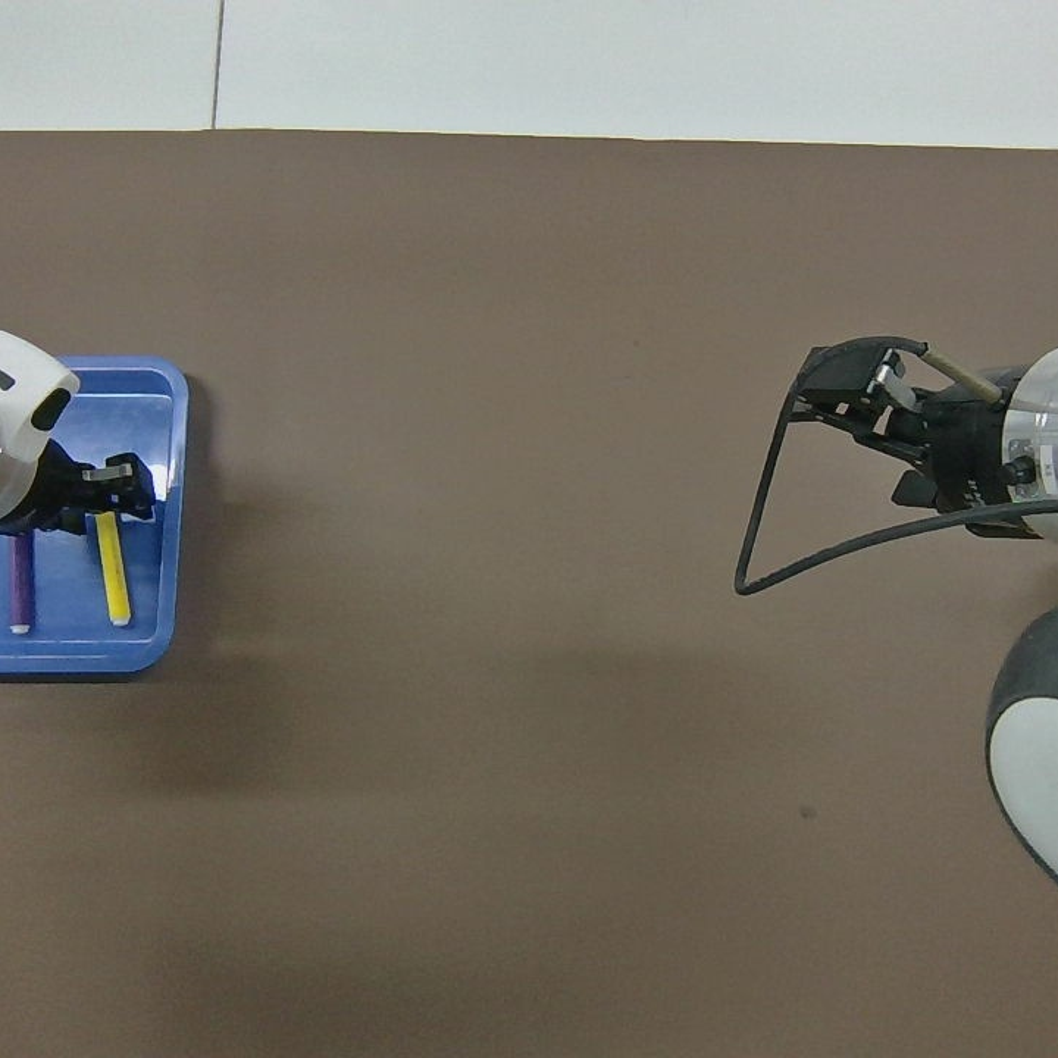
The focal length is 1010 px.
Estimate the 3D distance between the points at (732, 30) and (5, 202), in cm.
69.4
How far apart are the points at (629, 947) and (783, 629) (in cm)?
29.3
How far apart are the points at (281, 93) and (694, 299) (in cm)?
43.0
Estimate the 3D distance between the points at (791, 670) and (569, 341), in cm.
35.1
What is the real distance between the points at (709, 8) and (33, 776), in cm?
91.7
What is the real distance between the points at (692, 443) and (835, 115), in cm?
34.2
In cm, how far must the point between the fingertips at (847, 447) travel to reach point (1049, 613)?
27.1
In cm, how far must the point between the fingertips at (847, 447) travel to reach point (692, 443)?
30.7
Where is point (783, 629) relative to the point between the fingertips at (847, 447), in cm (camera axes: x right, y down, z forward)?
0.4, 13.6, 27.5
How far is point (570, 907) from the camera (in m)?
0.831
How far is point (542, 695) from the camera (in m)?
0.859
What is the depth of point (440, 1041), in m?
0.819
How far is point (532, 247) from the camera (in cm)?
92.5
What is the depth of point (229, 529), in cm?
87.8
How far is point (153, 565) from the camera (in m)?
0.856
